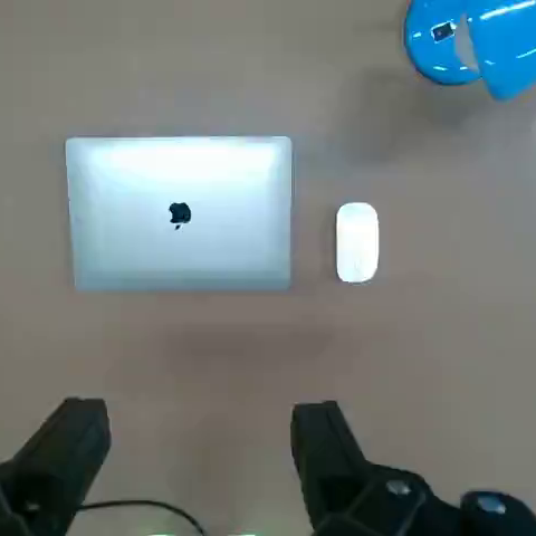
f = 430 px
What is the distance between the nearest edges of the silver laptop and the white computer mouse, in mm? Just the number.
62

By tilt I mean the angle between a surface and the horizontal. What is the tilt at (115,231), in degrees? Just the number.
2

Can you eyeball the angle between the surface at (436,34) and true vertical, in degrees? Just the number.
73

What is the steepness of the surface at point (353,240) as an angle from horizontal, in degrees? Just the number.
2

